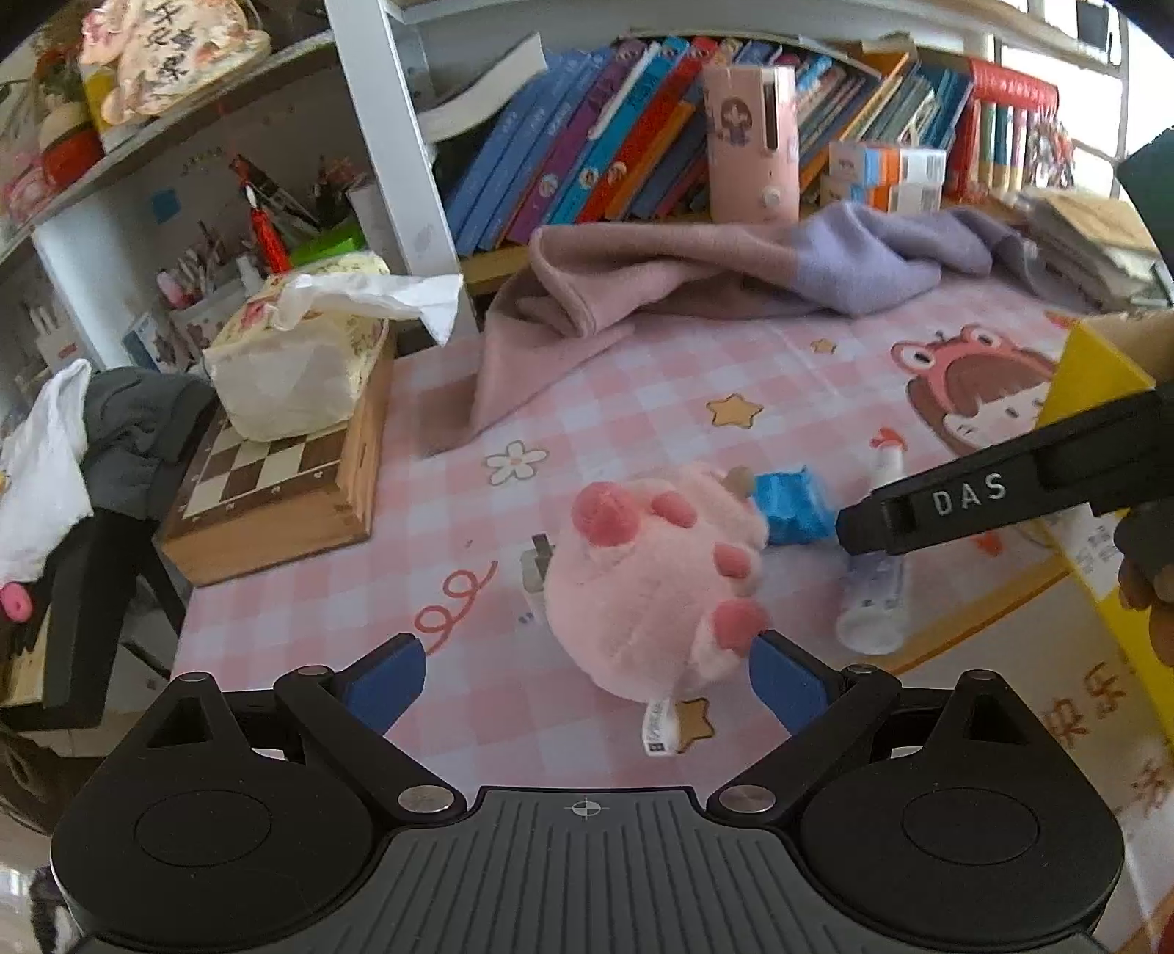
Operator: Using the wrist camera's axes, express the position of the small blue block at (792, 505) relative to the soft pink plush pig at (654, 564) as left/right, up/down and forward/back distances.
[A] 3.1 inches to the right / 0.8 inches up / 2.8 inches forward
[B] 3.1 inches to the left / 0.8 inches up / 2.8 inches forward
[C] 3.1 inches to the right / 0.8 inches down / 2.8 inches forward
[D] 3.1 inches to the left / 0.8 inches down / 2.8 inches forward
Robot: A
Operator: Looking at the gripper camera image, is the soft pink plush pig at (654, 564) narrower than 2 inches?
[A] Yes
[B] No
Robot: B
